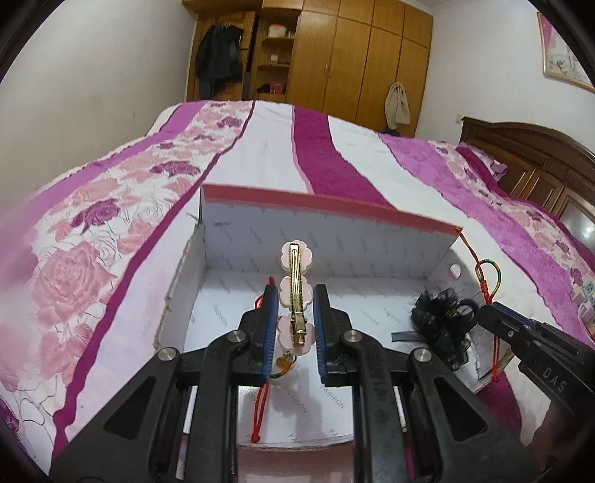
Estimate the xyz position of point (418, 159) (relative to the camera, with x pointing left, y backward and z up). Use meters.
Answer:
(-0.600, -0.938, 0.371)

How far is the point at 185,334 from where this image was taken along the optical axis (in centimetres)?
14.3

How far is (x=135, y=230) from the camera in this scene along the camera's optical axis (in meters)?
0.225

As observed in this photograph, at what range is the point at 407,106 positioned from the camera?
2.067 m

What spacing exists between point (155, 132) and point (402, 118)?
2.468m

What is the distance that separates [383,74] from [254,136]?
86.08 inches

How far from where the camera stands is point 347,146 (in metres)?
0.899

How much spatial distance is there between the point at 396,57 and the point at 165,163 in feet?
8.937

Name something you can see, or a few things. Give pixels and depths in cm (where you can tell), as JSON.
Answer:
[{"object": "pink box", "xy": [327, 203], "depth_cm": 18.6}, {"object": "wooden headboard", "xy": [539, 156]}]

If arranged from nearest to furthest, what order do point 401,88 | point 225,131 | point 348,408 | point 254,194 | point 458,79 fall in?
point 348,408, point 254,194, point 225,131, point 458,79, point 401,88

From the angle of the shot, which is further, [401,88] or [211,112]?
[401,88]

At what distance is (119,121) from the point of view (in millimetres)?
1344

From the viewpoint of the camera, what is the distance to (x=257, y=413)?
0.109m

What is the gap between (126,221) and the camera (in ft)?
0.767

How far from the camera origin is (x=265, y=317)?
0.092m

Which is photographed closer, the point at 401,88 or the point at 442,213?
the point at 442,213

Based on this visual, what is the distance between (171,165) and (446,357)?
1.818ft

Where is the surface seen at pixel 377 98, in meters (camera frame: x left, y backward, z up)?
(-0.939, -2.103, 1.545)
